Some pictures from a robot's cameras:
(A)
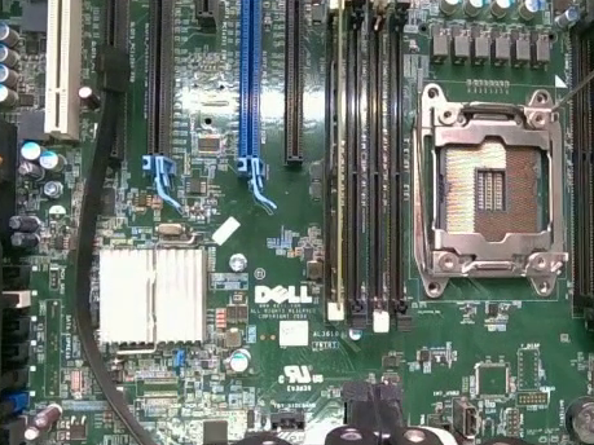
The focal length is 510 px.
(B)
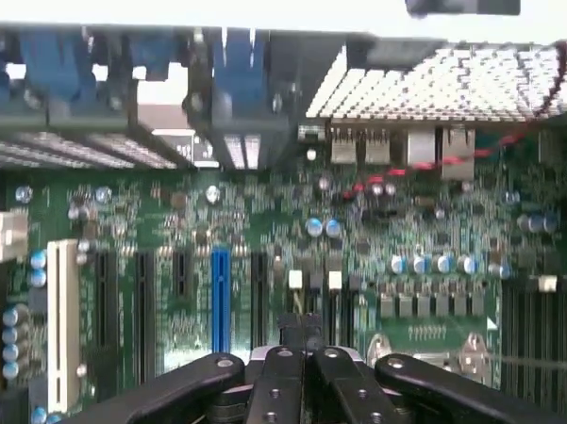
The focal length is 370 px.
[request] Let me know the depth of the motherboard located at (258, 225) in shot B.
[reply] 8.0 in
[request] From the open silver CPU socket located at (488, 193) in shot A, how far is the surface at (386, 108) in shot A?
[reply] 2.5 in
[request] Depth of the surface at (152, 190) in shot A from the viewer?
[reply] 9.4 in
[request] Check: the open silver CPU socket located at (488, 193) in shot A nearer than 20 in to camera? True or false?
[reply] true
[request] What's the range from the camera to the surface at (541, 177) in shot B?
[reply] 8.6 in
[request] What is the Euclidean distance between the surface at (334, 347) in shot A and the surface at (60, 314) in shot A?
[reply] 4.9 in
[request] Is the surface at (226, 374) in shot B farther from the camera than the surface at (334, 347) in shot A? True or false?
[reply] false
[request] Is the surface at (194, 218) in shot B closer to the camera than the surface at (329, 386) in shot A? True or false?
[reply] true
